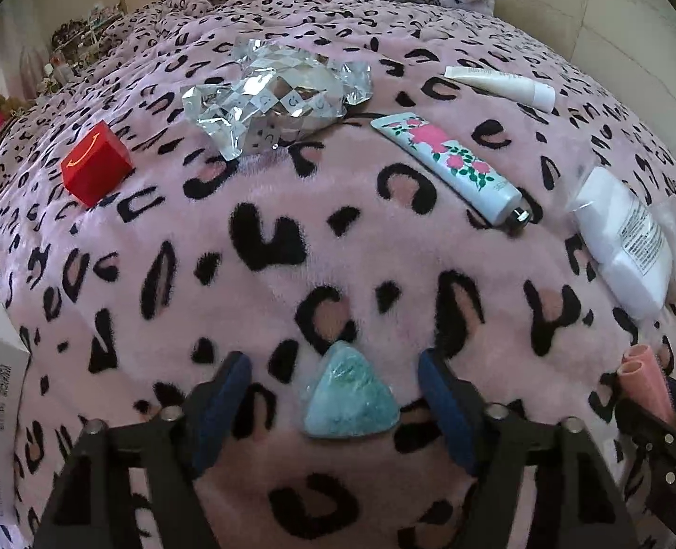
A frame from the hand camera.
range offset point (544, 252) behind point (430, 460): 1.3 inches.
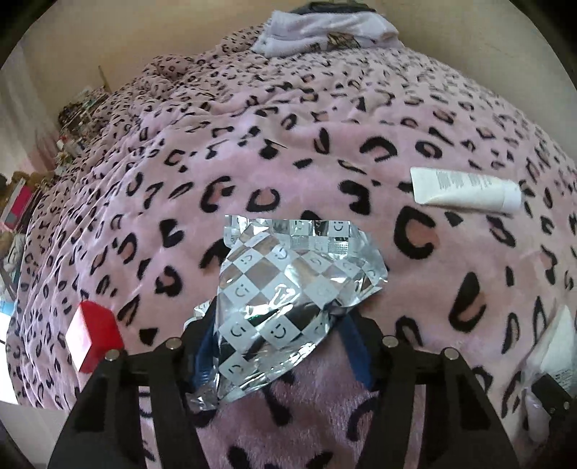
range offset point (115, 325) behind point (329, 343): 1.5 inches.
